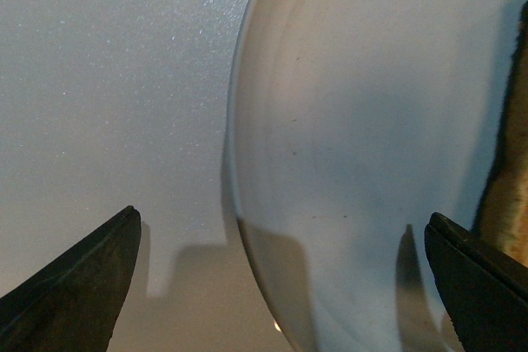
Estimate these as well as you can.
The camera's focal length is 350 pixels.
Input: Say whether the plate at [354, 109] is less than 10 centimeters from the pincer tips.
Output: yes
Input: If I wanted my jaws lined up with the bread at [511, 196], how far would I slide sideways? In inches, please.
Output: right by 3 inches
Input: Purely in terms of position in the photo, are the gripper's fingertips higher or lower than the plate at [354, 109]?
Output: lower
